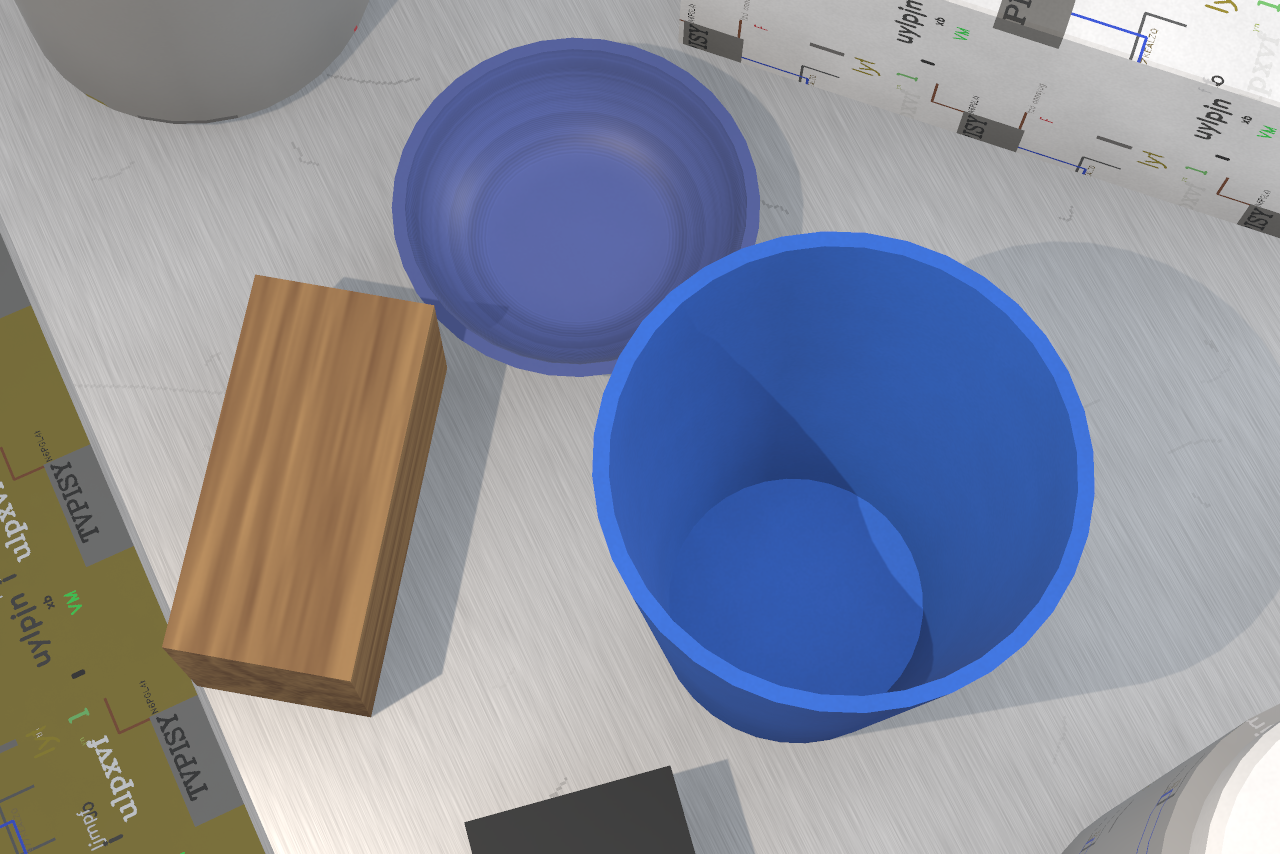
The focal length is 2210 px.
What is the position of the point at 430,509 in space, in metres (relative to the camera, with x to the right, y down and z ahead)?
(-0.048, 0.019, 0.507)

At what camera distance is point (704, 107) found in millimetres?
514

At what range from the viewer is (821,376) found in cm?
45.9

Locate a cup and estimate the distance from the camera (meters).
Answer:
[840, 481], 0.503 meters

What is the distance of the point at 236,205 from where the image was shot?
53.0cm

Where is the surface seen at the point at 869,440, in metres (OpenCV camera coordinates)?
(0.050, 0.003, 0.480)

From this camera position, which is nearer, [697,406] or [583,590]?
[697,406]

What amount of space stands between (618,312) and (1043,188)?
0.355 ft

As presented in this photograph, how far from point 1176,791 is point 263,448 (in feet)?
0.666

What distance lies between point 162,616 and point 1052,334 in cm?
91.9

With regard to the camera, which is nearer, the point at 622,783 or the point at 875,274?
the point at 875,274

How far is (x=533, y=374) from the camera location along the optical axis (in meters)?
0.518

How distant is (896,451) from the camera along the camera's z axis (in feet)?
1.564

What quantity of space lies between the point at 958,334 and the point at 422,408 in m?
0.128

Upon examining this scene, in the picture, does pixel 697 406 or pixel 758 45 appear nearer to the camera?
pixel 697 406

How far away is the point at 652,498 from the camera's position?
0.455 m

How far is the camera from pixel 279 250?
526 millimetres

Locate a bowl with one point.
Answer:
(568, 199)

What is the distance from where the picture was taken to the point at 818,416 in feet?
1.562
